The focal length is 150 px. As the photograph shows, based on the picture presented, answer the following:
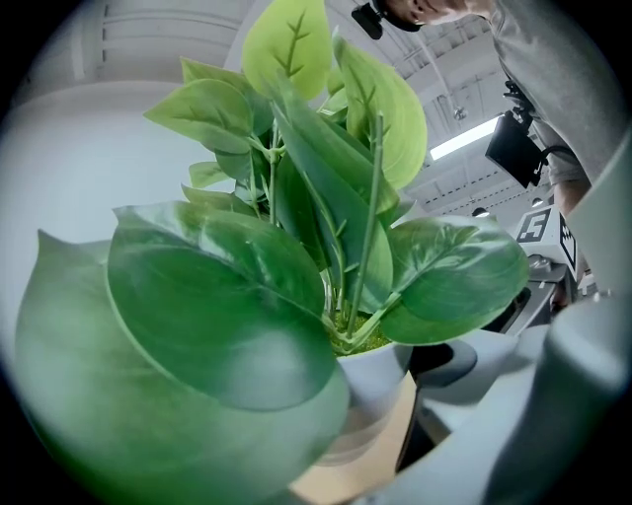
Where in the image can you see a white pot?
(380, 380)

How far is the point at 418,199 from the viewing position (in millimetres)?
3152

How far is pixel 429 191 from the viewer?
2.964 metres

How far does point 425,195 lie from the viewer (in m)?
3.114

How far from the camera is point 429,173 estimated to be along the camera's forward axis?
231.7 cm

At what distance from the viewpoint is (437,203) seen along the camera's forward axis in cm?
341.1
